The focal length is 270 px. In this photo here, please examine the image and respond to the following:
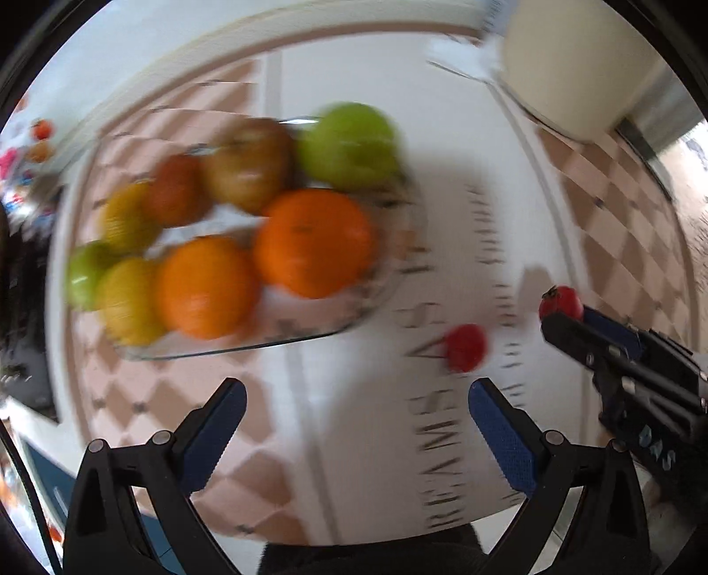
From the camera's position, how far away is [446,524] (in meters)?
0.153

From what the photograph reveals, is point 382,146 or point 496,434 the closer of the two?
point 496,434

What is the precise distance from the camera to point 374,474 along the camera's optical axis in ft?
0.534

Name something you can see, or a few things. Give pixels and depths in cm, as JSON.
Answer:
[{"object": "fruit plate", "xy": [390, 274], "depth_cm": 15.0}]

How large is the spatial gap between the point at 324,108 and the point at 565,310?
24.2cm

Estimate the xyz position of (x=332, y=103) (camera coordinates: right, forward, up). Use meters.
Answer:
(-0.021, 0.196, 0.177)

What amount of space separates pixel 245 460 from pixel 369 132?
231mm

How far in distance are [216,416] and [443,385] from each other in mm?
139

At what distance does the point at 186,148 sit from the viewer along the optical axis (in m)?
0.201

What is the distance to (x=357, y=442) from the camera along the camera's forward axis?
0.166 meters

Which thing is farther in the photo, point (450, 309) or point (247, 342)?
point (450, 309)

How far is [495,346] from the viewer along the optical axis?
16.8cm

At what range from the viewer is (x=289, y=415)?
171 millimetres

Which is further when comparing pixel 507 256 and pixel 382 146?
pixel 507 256

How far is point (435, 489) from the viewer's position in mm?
158

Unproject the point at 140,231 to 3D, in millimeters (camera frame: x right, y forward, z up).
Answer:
(-162, 151, 52)

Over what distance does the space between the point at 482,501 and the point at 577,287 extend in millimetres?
189

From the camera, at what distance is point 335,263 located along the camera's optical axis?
0.129 meters
